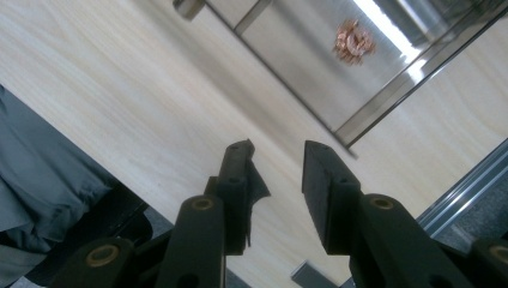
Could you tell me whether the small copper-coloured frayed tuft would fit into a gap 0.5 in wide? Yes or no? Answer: no
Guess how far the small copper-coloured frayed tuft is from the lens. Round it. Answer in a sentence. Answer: The z-distance from the camera to the small copper-coloured frayed tuft is 7 in.
